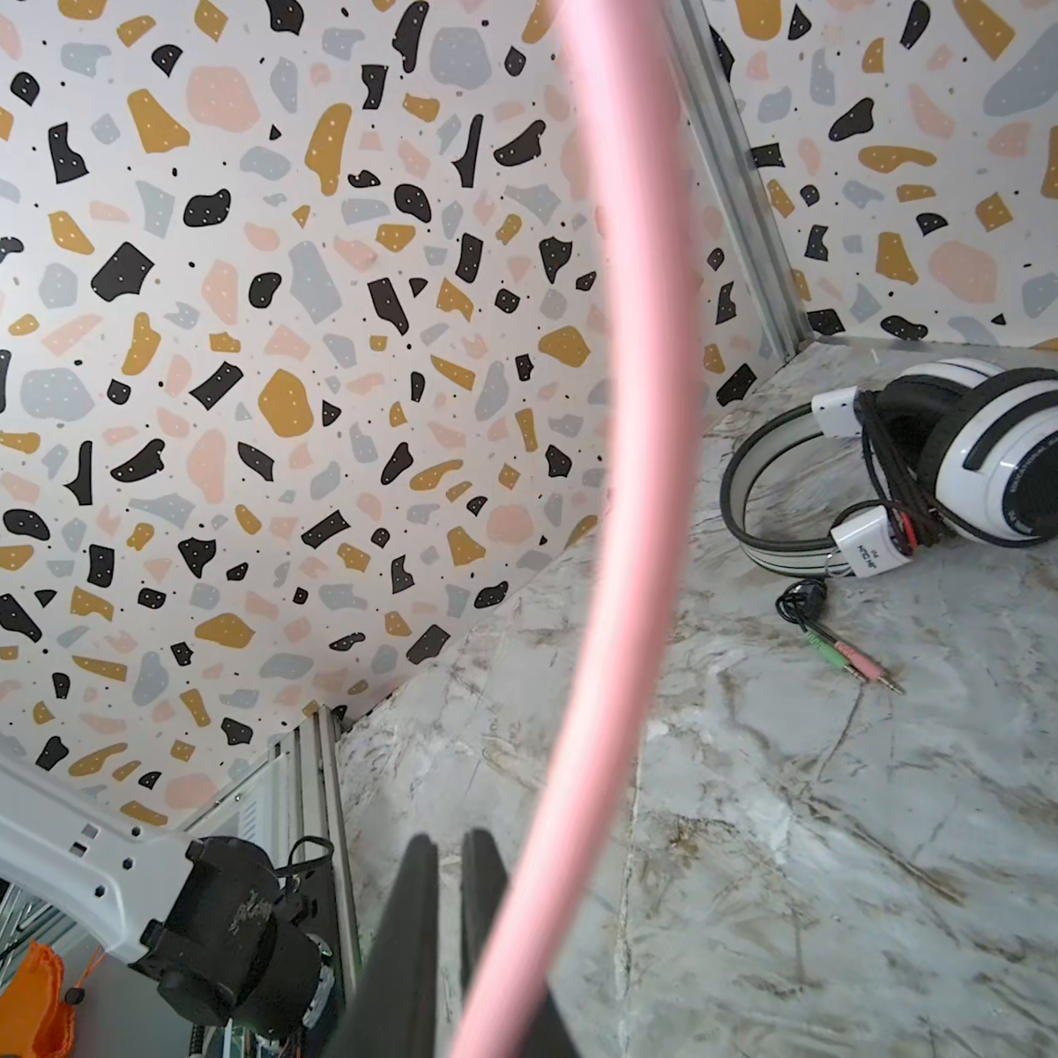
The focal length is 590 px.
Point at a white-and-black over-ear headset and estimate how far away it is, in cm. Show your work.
Pixel: (988, 446)
Endpoints: (919, 365), (950, 534)
Size in pixels = sqrt((950 - 919)**2 + (534 - 365)**2) = 172 px
Real size ~ 11.2 cm
Depth = focal length * real size / size in pixels = 590 * 11.2 / 172 = 38.4 cm
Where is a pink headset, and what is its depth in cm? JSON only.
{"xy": [624, 78], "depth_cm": 4.7}
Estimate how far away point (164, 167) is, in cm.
55.2
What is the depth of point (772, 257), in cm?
69.0
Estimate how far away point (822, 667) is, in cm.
40.5
